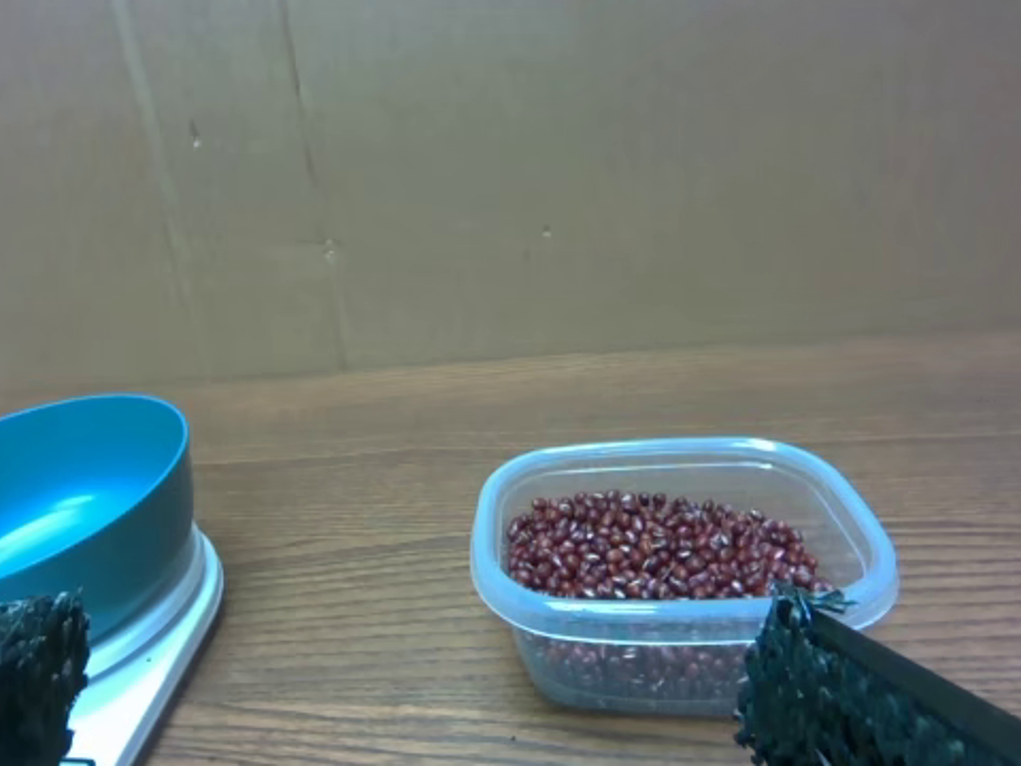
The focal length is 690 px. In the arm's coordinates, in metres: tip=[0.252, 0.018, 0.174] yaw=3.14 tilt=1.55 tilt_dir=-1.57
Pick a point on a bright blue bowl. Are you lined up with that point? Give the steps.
Bright blue bowl: pixel (37, 507)
Where the gripper would land, going straight down: below the picture
Error right in the picture ≈ -0.246 m
Error up in the picture ≈ 0.254 m
Picture right, in the arm's axes = (cos(yaw), sin(yaw)) = (cos(3.14), sin(3.14)) = (-1.000, 0.002)
Picture up, in the arm's axes = (-sin(yaw), cos(yaw)) = (-0.002, -1.000)
Move = error right × picture right + error up × picture up = -0.246 × (-1.000, 0.002) + 0.254 × (-0.002, -1.000) = (0.245, -0.254) m
New position = tip + move = (0.252, 0.018) + (0.245, -0.254) = (0.497, -0.236) m
Length of the move = √(0.245² + (-0.254)²) = 0.353 m
Lined up (within 0.02 m)? 0.353 ≥ 0.02, so no
